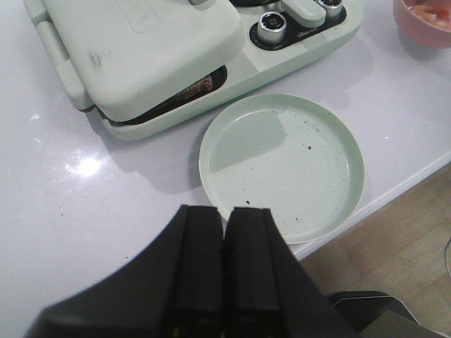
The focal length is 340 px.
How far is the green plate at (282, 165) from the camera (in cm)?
37.4
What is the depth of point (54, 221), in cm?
36.9
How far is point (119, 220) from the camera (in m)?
0.37
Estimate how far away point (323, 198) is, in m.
0.39
